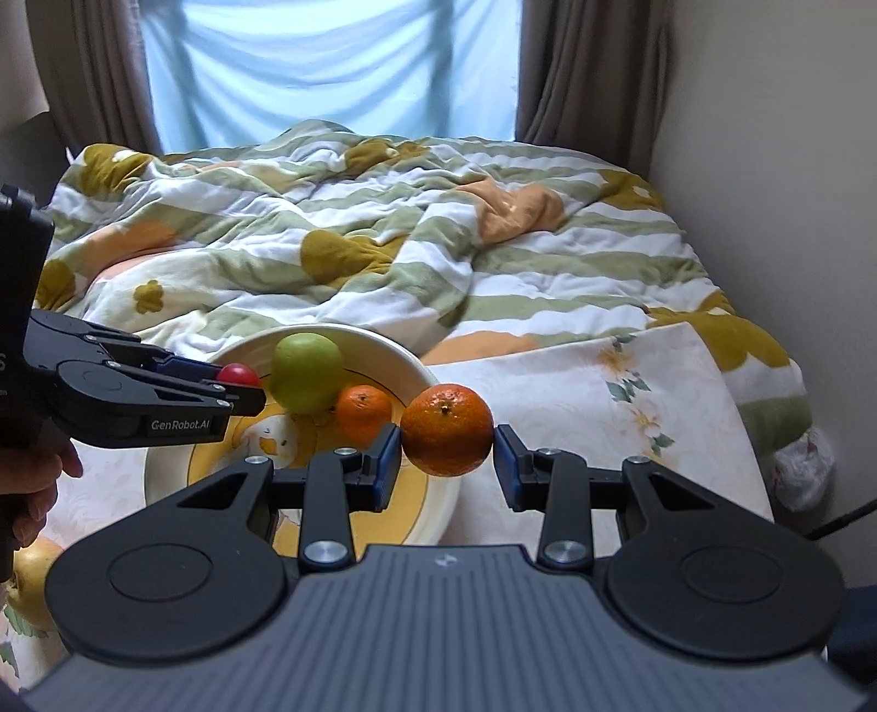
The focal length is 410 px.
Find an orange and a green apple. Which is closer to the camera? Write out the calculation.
Orange: pixel (445, 426), depth ~ 13.1 cm
Green apple: pixel (308, 362), depth ~ 23.5 cm
Depths: 13.1 < 23.5
Closer to the camera: orange
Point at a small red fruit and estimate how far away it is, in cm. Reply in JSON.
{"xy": [239, 374], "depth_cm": 21.8}
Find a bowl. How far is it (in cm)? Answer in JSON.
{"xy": [418, 512], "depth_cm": 21.2}
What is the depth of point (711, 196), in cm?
80.4
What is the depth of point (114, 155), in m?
0.709
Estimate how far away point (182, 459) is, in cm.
21.6
